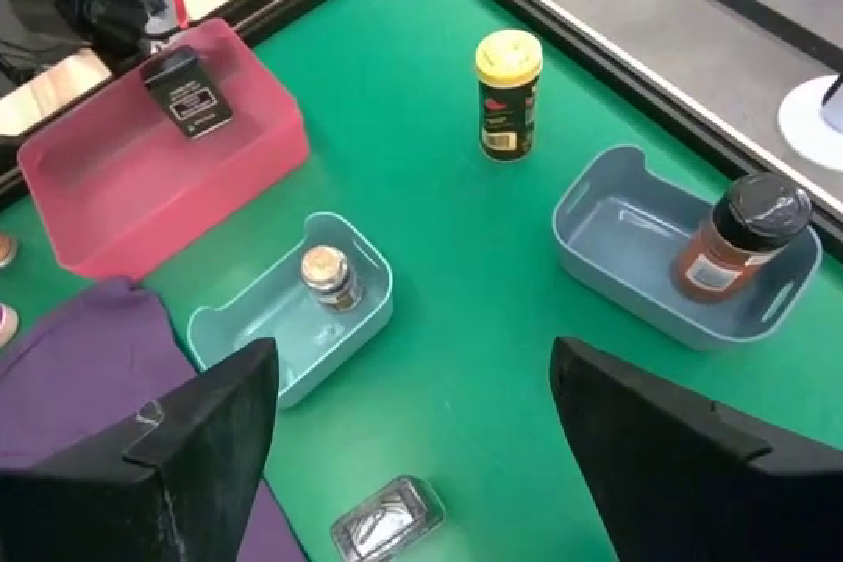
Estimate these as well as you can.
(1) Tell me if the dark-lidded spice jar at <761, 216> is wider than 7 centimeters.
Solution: No.
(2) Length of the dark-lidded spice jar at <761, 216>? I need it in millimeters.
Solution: 103 millimeters.
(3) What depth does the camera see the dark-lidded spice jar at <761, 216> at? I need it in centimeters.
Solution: 29 centimeters.
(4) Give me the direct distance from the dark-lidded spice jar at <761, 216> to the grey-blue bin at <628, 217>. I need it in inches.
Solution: 5 inches.
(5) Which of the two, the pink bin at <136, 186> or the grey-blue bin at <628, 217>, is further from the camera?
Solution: The pink bin.
